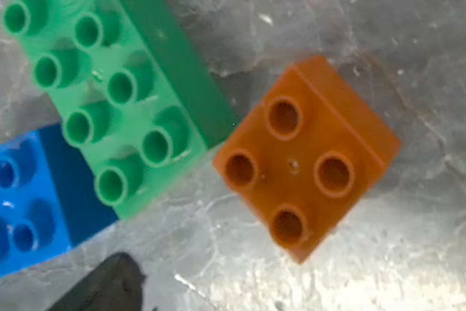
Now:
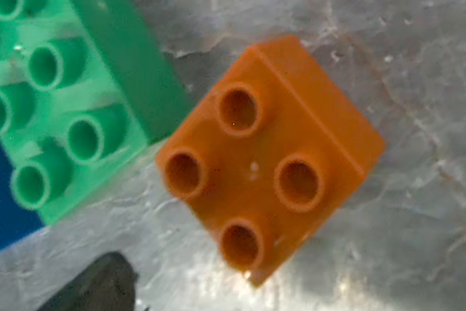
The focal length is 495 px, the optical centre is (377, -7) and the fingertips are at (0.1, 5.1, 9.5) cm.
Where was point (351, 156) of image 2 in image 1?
[375, 153]
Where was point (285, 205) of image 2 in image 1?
[323, 193]
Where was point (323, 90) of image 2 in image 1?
[349, 99]
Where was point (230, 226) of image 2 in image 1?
[279, 211]
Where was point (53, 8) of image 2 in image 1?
[124, 39]
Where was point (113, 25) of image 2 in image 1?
[171, 51]
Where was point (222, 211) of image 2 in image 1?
[272, 199]
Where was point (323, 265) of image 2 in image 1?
[351, 248]
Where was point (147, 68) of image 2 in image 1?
[200, 86]
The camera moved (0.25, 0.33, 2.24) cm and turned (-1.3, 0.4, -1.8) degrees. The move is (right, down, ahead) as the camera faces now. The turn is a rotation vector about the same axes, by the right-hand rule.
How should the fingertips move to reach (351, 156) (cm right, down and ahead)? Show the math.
Match in image 1: (375, 153)
Lens distortion: small
Corrected for the turn = (375, 153) rotated by (1.3, -0.4, 1.8) degrees = (367, 141)
Disparity in x = 367 - 351 = 16 px
Pixels from centre = 367 - 377 = -10 px
Depth = (focal length · move right - pixels from centre · move ahead) / disparity = (495 · 0.25 - (-10) · 2.24) / 16 = (123.75 - (-22.4)) / 16 = 146.15 / 16 = 9.1 cm
Right of the camera ≈ -0.5 cm
Down from the camera ≈ 2.8 cm
From the fingertips = (right, down, depth) - fingertips = (-0.5, 2.8, 9.1) - (0.1, 5.1, 9.5) = (-0.6, -2.3, -0.4) cm
Between the fingers? no
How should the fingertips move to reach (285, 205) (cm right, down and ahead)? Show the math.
Match in image 1: (323, 193)
Lens distortion: small
Corrected for the turn = (323, 193) rotated by (1.3, -0.4, 1.8) degrees = (314, 178)
Disparity in x = 314 - 285 = 29 px
Pixels from centre = 314 - 377 = -63 px
Depth = (focal length · move right - pixels from centre · move ahead) / disparity = (495 · 0.25 - (-63) · 2.24) / 29 = (123.75 - (-141.12)) / 29 = 264.87 / 29 = 9.1 cm
Right of the camera ≈ -1.7 cm
Down from the camera ≈ 3.7 cm
From the fingertips = (right, down, depth) - fingertips = (-1.7, 3.7, 9.1) - (0.1, 5.1, 9.5) = (-1.8, -1.4, -0.4) cm
Between the fingers? maybe
